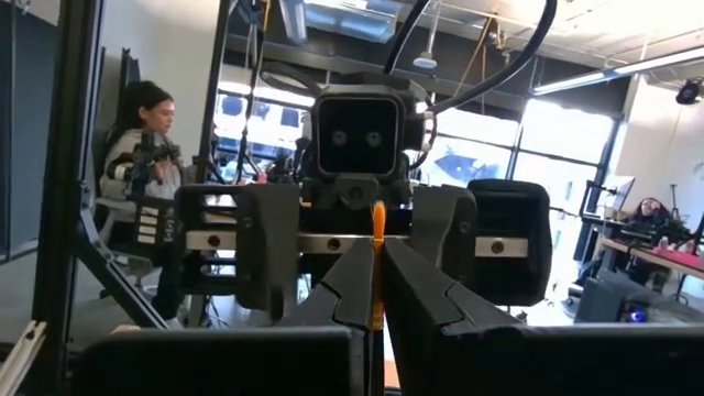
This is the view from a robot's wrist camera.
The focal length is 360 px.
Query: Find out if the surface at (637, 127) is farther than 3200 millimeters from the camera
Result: Yes
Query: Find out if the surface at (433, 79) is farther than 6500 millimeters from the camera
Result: No
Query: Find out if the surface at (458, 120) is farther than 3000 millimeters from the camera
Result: Yes
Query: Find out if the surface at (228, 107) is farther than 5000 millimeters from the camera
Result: No
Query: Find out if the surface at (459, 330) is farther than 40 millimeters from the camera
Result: Yes
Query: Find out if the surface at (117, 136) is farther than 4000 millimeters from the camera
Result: No
